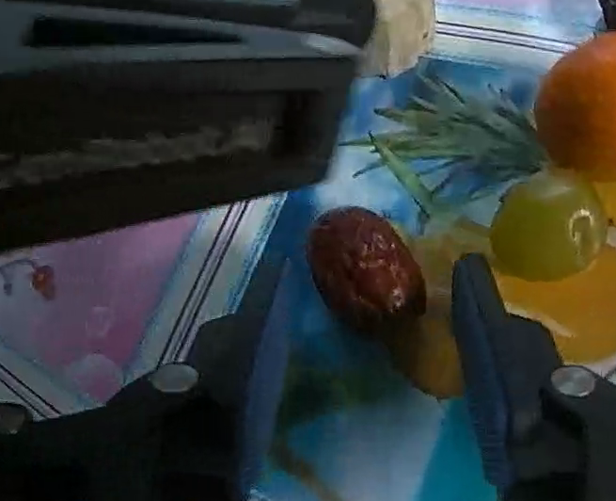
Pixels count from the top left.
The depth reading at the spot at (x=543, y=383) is 77 mm.
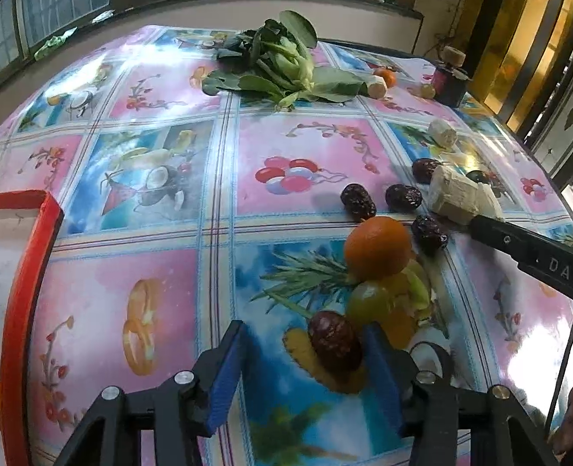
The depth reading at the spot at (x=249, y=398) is 97 mm.
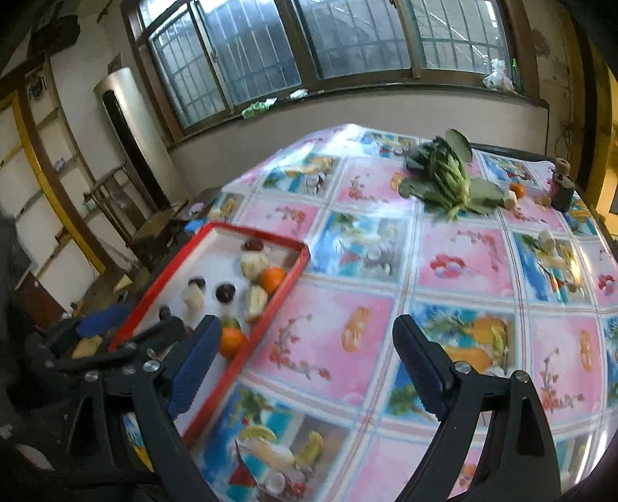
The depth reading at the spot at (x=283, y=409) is 178 mm.
